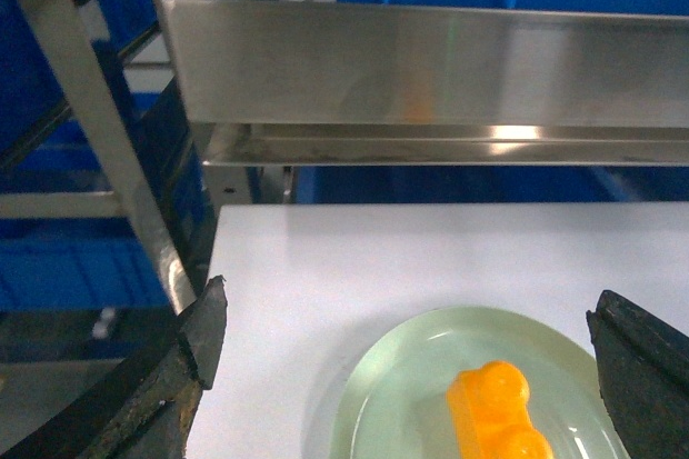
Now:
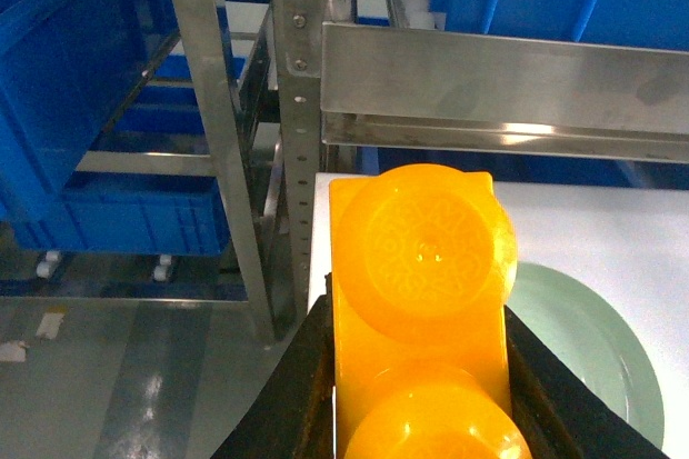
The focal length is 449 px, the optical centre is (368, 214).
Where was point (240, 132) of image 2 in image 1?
[149, 165]
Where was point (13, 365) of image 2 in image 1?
out of view
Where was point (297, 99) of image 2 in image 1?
hidden
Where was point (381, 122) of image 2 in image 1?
[281, 135]
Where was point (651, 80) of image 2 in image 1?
[617, 57]
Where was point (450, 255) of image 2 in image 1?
moved
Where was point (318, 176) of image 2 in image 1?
[223, 207]
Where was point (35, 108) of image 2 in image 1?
out of view
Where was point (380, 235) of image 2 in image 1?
moved
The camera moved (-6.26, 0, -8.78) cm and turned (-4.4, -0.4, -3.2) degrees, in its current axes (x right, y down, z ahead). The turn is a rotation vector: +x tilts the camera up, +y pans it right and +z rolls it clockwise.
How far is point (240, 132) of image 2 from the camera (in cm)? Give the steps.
In image 1: (149, 165)
Lens distortion: small
Without the rotation = (149, 165) rotated by (4.4, 0.4, 3.2) degrees = (154, 118)
Parallax in x = 154 - 240 = -86 px
Pixels from centre = 154 - 368 = -214 px
Depth = (focal length * move right - pixels from centre * move ahead) / parallax = (449 * (-6.26) - (-214) * (-8.78)) / (-86) = (-2810.74 - 1878.92) / (-86) = -4689.66 / (-86) = 54.5 cm
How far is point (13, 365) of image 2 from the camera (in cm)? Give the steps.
In image 1: out of view, so can't triangulate
Estimated depth ≈ 99.5 cm
